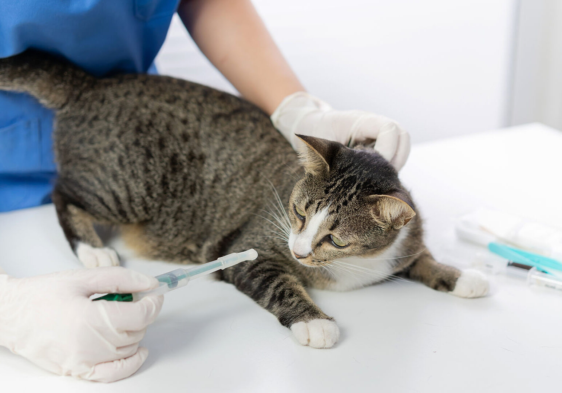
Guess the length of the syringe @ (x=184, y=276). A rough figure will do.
Approx. 120 mm.
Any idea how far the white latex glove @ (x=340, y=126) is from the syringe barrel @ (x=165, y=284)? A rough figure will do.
Approx. 228 mm.
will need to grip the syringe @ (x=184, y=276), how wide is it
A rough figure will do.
Approx. 12 mm.
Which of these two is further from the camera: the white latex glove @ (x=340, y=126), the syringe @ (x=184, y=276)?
The white latex glove.
